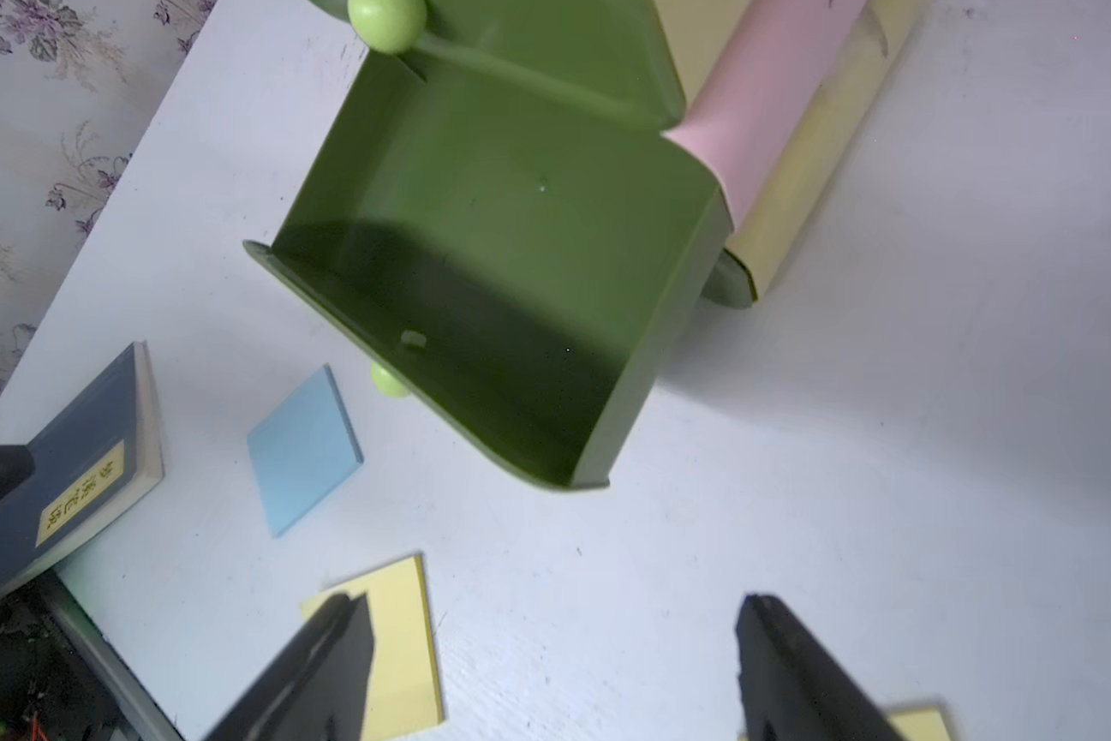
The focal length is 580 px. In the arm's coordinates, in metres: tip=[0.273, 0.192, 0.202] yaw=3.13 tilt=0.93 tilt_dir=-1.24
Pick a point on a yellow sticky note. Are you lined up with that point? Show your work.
Yellow sticky note: pixel (406, 695)
Going straight down, the gripper lands at: (719, 583)
Error right in the picture ≈ -0.163 m
Error up in the picture ≈ -0.054 m
Picture right, in the arm's axes = (cos(yaw), sin(yaw)) = (cos(3.13), sin(3.13)) = (-1.000, 0.012)
Picture up, in the arm's axes = (-sin(yaw), cos(yaw)) = (-0.012, -1.000)
Move = error right · picture right + error up · picture up = -0.163 · (-1.000, 0.012) + (-0.054) · (-0.012, -1.000) = (0.164, 0.052) m
Goal = tip + move = (0.273, 0.192) + (0.164, 0.052) = (0.437, 0.244) m
Length of the move = √(0.164² + 0.052²) = 0.172 m
Lined up (within 0.02 m)? 0.172 ≥ 0.02, so no
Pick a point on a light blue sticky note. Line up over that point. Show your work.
Light blue sticky note: pixel (303, 445)
Going straight down, the gripper lands at: (719, 583)
Error right in the picture ≈ -0.263 m
Error up in the picture ≈ 0.072 m
Picture right, in the arm's axes = (cos(yaw), sin(yaw)) = (cos(3.13), sin(3.13)) = (-1.000, 0.012)
Picture up, in the arm's axes = (-sin(yaw), cos(yaw)) = (-0.012, -1.000)
Move = error right · picture right + error up · picture up = -0.263 · (-1.000, 0.012) + 0.072 · (-0.012, -1.000) = (0.262, -0.075) m
Goal = tip + move = (0.273, 0.192) + (0.262, -0.075) = (0.535, 0.117) m
Length of the move = √(0.262² + (-0.075)²) = 0.273 m
Lined up before moving (within 0.02 m)? 0.273 ≥ 0.02, so no
